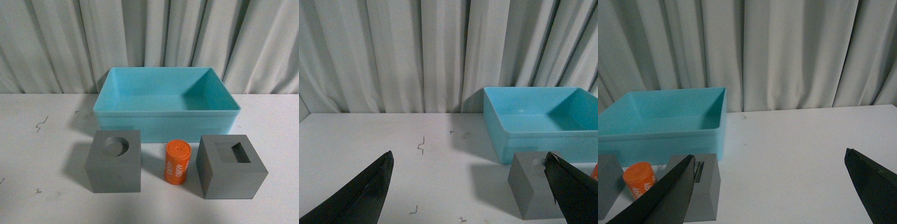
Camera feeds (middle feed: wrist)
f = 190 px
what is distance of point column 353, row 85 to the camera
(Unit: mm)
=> Approximately 561 millimetres
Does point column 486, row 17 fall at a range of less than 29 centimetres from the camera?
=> Nope
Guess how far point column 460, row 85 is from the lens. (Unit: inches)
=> Approximately 22.7 inches
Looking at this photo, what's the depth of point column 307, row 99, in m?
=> Approximately 0.595 metres
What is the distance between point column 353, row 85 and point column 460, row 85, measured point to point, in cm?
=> Approximately 32.5 centimetres
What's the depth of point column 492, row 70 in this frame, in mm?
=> Approximately 547 millimetres
